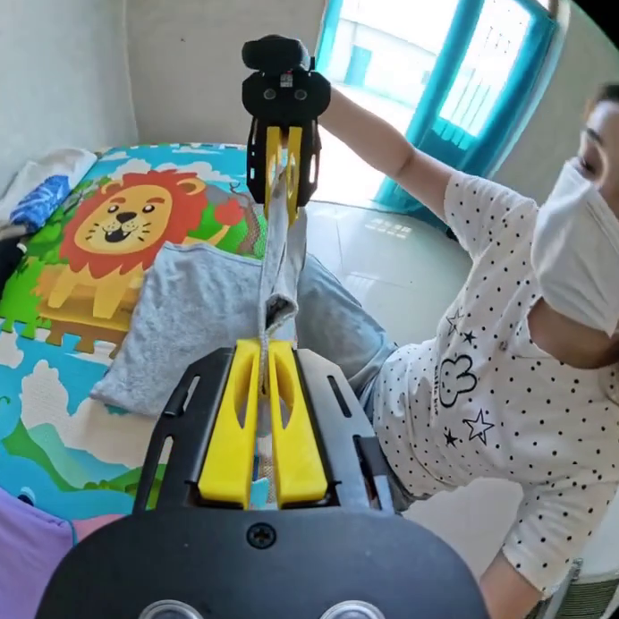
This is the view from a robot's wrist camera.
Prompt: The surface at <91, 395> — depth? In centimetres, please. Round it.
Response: 28cm

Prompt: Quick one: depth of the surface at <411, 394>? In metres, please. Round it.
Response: 0.50m

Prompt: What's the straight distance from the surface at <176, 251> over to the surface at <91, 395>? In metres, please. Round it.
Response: 0.32m

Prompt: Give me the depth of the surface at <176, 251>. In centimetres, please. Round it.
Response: 46cm

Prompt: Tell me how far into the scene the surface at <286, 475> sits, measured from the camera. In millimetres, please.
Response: 59mm

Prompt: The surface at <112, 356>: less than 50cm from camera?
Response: yes

